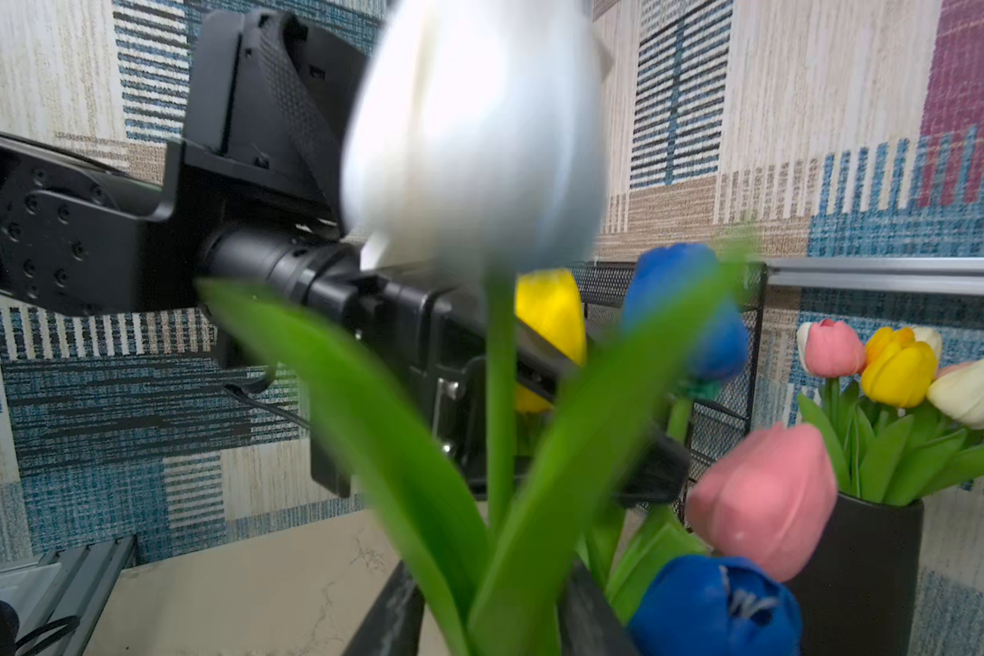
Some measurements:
If a visual-servo error is the black vase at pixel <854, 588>'s pixel position minus the yellow tulip at pixel <550, 309>'s, does the x part of that error point left or right?
A. right
B. left
A
If a robot correctly reported which side of the blue tulip at pixel <716, 623> the yellow tulip at pixel <550, 309> is on, what did it report, left or right?
A. right
B. left
B
If the image were mirrored left to right before planning, on which side, right or left, would the blue tulip at pixel <716, 623> appear?
A. left
B. right
A
Rotate the picture 90 degrees anticlockwise: which edge, bottom or top, is the black vase now closer to?
A. top
B. bottom
A
If a lamp at the camera lit two equally pale objects, which would get less light, the blue tulip at pixel <716, 623> or the black vase?
A. the black vase
B. the blue tulip
A
With col = 1 - int(2 * x / width), which index would the pink tulip at pixel <763, 499> get, column 0 or column 1?
A. column 1
B. column 0
B
